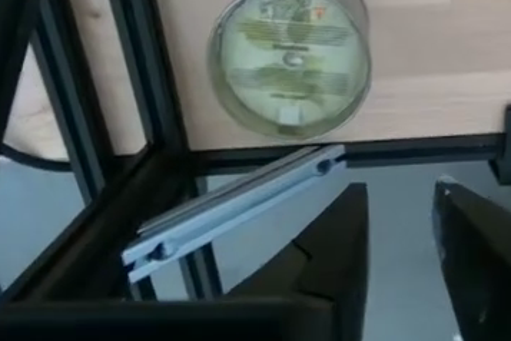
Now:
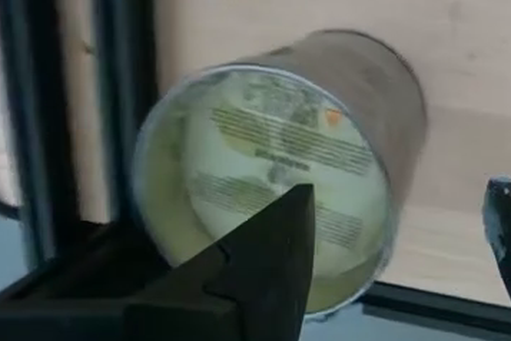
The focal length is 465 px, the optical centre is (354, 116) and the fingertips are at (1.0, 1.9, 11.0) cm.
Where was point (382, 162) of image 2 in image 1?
[358, 31]
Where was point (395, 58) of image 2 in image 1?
out of view
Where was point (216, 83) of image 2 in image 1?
[239, 6]
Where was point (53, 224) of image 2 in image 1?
[97, 158]
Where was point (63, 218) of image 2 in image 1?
[103, 154]
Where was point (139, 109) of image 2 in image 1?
[156, 50]
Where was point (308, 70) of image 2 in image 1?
out of view
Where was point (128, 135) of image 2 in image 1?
[152, 72]
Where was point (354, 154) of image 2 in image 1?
[336, 33]
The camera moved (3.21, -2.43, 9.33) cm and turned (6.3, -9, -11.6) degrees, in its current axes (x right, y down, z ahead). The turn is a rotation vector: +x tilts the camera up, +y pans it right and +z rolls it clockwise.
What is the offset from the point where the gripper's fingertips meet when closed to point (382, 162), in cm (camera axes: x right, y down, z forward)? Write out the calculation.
In image 1: (358, 31)
Lens distortion: small
Without the rotation = (358, 31) rotated by (-6.3, 9, 11.6) degrees = (443, 92)
Parallax in y = 92 - 162 = -70 px
Pixels from centre = 92 - 116 = -24 px
Depth = (focal length * move down - pixels from centre * move ahead) / parallax = (465 * (-2.43) - (-24) * 9.33) / (-70) = (-1129.95 - (-223.92)) / (-70) = -906.03 / (-70) = 12.9 cm
Right of the camera = (x - centre x) * depth / focal length = (382 - 354) * 12.9 / 465 = 0.8 cm
Down from the camera = (y - centre y) * depth / focal length = (162 - 116) * 12.9 / 465 = 1.3 cm
Offset = (right, down, depth) - fingertips = (0.8, 1.3, 12.9) - (1.0, 1.9, 11.0) = (-0.2, -0.6, 1.9) cm
Would closing now pinch that exact spot? no
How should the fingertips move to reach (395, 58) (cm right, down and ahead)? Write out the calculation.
In image 1: out of view, so can't triangulate
Depth: about 20.0 cm
Right of the camera = (x - centre x) * depth / focal length = (395 - 354) * 20.0 / 465 = 1.8 cm
Down from the camera = (y - centre y) * depth / focal length = (58 - 116) * 20.0 / 465 = -2.5 cm
Offset = (right, down, depth) - fingertips = (1.8, -2.5, 20.0) - (1.0, 1.9, 11.0) = (0.8, -4.4, 9.0) cm
Would closing now pinch that exact spot? no
